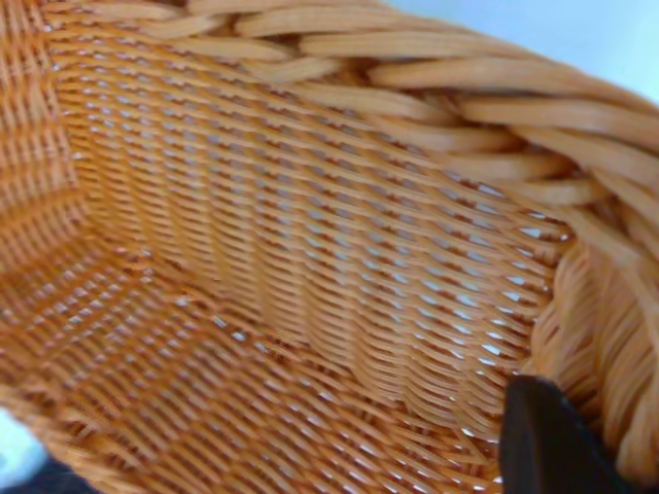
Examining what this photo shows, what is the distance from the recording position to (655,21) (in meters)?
0.179

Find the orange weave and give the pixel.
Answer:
(258,258)

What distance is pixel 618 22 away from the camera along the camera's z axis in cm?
18.3
